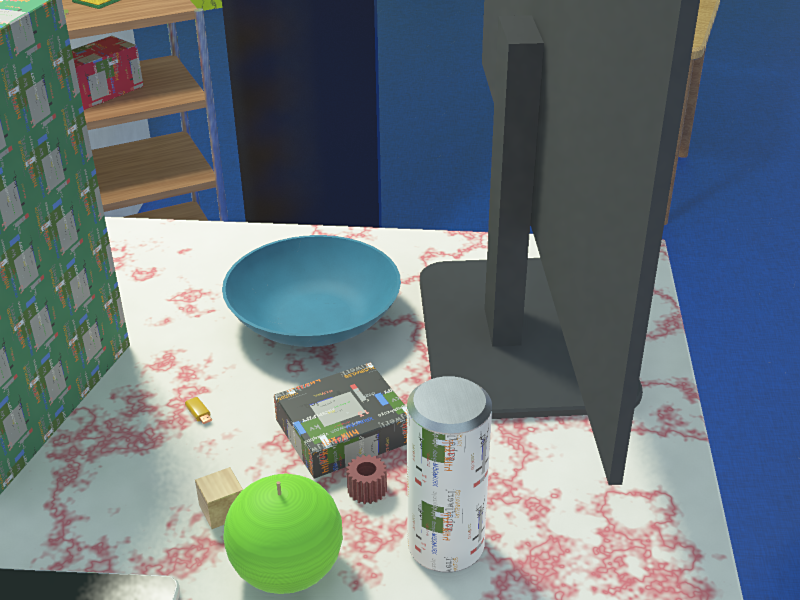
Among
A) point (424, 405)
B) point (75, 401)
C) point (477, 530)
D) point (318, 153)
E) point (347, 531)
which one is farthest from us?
point (318, 153)

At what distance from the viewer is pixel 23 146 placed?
72.6 centimetres

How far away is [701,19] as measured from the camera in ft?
8.164

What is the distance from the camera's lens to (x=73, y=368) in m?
0.835

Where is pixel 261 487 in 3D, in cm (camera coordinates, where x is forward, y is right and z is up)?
(67.9, -9.0, -12.1)

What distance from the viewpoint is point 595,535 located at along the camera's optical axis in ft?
2.412

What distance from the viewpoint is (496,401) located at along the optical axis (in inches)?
32.96

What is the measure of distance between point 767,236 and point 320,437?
204.0 centimetres

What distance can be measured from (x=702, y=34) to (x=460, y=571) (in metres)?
1.988

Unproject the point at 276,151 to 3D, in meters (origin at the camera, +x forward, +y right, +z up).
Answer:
(2.209, -0.260, 0.313)

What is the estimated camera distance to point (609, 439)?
59.4 centimetres

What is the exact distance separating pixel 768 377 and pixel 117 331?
1584 millimetres

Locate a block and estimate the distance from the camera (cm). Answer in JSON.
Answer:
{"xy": [217, 495], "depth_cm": 73.3}

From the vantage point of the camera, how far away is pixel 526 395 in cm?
84.3

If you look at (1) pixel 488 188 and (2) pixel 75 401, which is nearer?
(2) pixel 75 401

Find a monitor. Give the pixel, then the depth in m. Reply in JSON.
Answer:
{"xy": [581, 209], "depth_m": 0.645}

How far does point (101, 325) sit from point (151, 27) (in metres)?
3.103

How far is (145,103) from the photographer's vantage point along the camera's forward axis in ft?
5.716

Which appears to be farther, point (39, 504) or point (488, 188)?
point (488, 188)
